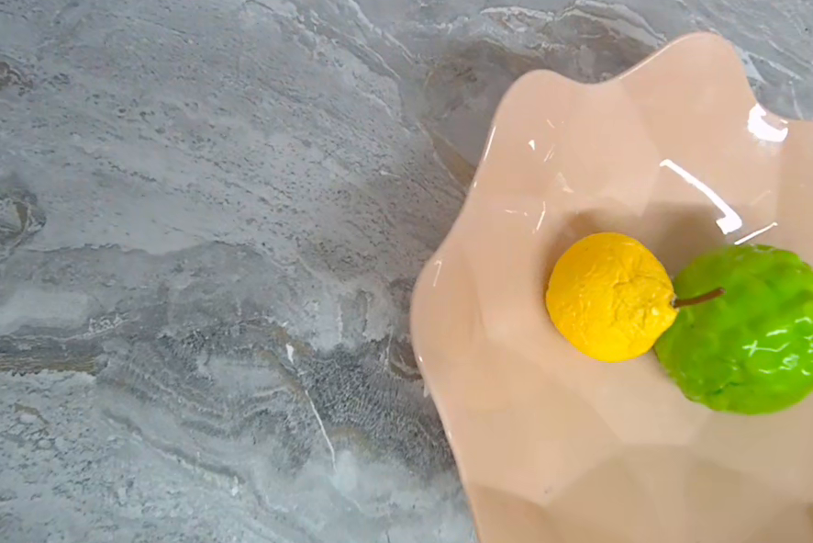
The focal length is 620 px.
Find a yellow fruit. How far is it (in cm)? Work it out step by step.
Pixel: (609, 296)
Edges: (564, 252), (654, 342)
Apparent size = √((654 − 564)² + (342 − 252)²) = 127 px
Physical size ≈ 5.1 cm
Distance from the camera = focal length × physical size / apparent size = 620 × 5.1 / 127 = 24.9 cm
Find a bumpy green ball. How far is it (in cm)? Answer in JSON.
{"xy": [756, 328], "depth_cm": 24.6}
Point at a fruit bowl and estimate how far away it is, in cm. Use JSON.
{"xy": [628, 512], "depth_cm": 26.9}
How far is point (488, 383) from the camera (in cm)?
24.8
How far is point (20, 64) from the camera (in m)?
0.266
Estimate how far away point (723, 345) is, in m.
0.250
